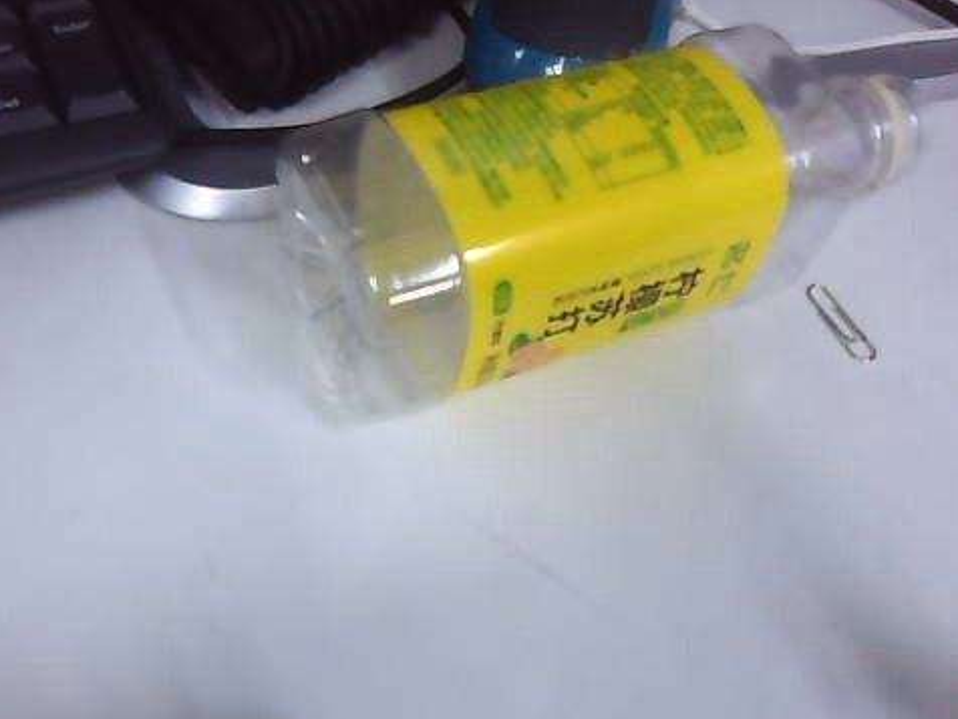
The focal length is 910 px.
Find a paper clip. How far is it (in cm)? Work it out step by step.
Location: (840, 319)
Endpoints: (808, 286), (871, 362)
Apparent size = sqrt((871 - 808)^2 + (362 - 286)^2) = 99 px
Physical size ≈ 2.8 cm
Distance = focal length * physical size / apparent size = 910 * 2.8 / 99 = 25.7 cm
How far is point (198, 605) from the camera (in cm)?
19.6
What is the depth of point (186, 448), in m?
0.214
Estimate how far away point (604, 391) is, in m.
0.238
